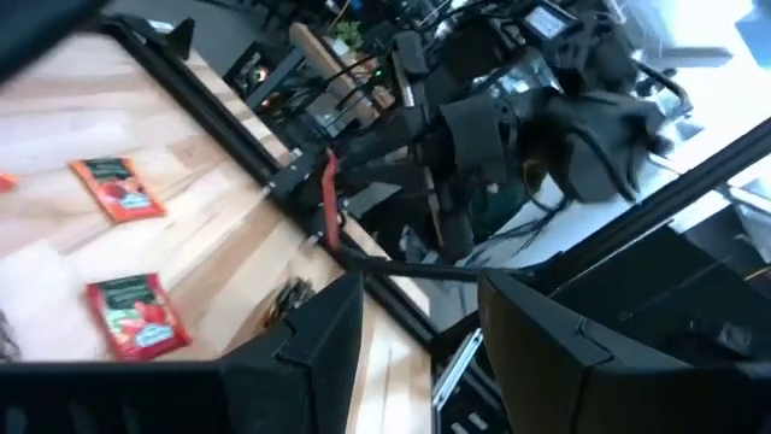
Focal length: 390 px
how far should the hand go to the side and up or down to be in front of the red strawberry sachet near x=129, y=301
[A] right 229 millimeters and up 121 millimeters
[B] left 229 millimeters and down 121 millimeters
[C] right 229 millimeters and down 121 millimeters
[D] left 229 millimeters and up 121 millimeters
Answer: [B]
find the forward offset of the red strawberry sachet near x=129, y=301 from the fingertips along the approach axis
[A] 345 millimeters
[B] 187 millimeters
Answer: [B]
How far off are the gripper fingertips from the red tea sachet near x=109, y=175?
[A] 413 millimeters
[B] 907 millimeters
[C] 1994 millimeters
Answer: [A]
